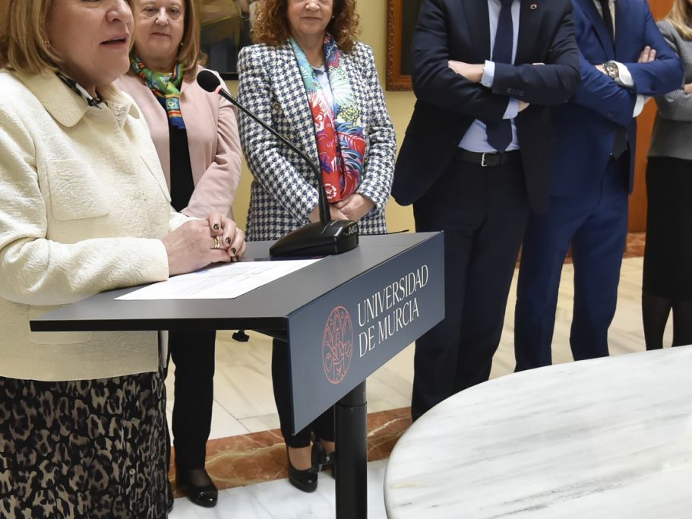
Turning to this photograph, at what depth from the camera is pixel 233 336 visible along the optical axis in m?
4.85

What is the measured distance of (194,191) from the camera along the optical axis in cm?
268

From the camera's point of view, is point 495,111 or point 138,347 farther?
point 495,111

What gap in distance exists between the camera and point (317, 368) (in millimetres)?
1092

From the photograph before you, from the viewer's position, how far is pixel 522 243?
345 centimetres

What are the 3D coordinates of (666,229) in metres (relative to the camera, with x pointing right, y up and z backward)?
(1.20, 0.11, -3.82)

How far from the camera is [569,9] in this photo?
3.25m

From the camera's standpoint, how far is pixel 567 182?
3.41 metres

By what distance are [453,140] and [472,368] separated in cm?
82

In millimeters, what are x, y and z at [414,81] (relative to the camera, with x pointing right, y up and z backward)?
(211, 558, -3146)

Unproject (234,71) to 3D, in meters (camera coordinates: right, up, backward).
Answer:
(-0.59, 0.99, -5.18)

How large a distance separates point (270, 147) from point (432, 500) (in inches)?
77.1

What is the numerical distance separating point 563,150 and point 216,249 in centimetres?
222

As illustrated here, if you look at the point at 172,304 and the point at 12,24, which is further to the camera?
the point at 12,24

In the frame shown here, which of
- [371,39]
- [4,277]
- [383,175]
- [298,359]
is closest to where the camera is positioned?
[298,359]

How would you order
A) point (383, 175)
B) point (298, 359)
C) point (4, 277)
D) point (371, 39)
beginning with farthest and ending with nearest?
point (371, 39)
point (383, 175)
point (4, 277)
point (298, 359)

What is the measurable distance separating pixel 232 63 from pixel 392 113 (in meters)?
1.09

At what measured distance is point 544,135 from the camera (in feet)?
10.6

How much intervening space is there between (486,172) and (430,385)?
72 centimetres

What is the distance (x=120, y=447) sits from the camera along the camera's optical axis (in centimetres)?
160

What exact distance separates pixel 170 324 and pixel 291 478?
6.97 ft

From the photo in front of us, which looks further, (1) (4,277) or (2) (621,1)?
(2) (621,1)

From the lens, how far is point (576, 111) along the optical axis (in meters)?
3.40
